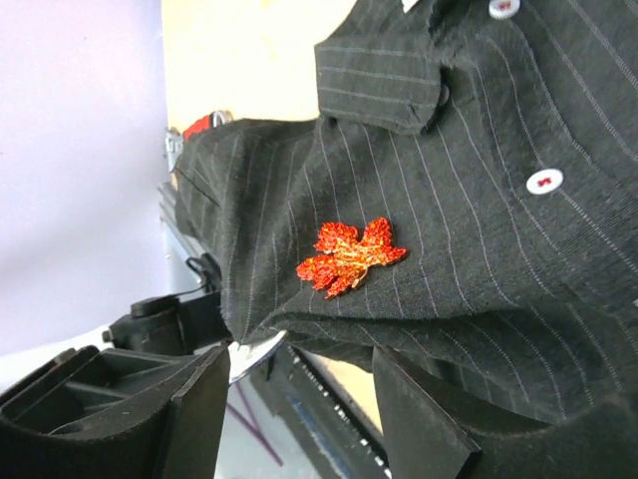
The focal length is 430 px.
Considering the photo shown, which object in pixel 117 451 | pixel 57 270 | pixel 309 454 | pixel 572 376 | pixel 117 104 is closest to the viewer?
pixel 117 451

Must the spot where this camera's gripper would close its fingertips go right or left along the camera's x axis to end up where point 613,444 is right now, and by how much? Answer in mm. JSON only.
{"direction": "right", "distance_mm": 31}

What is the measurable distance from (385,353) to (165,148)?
0.647 metres

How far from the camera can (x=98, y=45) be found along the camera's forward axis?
0.566m

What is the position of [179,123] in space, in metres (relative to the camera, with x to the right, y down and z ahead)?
(-0.195, -0.163, 0.602)

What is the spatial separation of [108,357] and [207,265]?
398 millimetres

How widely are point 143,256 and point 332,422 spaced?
1.662 feet

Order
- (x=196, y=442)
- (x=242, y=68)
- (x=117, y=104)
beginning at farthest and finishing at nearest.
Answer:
(x=117, y=104)
(x=242, y=68)
(x=196, y=442)

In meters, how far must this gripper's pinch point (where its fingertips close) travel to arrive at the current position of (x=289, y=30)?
0.273

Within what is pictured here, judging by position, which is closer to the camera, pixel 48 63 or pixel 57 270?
pixel 48 63

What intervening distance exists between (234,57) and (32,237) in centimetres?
45.7

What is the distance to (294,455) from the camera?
50.3 cm

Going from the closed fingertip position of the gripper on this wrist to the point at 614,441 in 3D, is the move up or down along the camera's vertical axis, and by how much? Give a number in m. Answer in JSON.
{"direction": "up", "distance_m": 0.021}

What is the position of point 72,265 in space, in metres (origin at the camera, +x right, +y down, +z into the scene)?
(-0.411, 0.044, 0.705)

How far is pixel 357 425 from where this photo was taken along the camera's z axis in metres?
0.384

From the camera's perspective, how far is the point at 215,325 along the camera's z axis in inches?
20.75

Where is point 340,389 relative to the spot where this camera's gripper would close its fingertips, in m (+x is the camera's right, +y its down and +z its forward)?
(0.026, 0.100, 0.249)

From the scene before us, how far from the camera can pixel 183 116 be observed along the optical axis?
57.8 centimetres

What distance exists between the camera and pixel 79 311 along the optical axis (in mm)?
753

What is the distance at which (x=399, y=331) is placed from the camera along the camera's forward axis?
16.6 centimetres

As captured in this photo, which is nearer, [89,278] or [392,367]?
[392,367]

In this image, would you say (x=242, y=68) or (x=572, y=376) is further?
(x=242, y=68)

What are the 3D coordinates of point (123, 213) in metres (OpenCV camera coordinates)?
(-0.326, -0.044, 0.709)

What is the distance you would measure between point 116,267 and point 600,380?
745 mm

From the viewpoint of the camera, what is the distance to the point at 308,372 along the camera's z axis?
437 mm

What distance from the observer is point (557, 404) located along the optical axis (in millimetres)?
182

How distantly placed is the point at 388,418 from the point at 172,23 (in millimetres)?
570
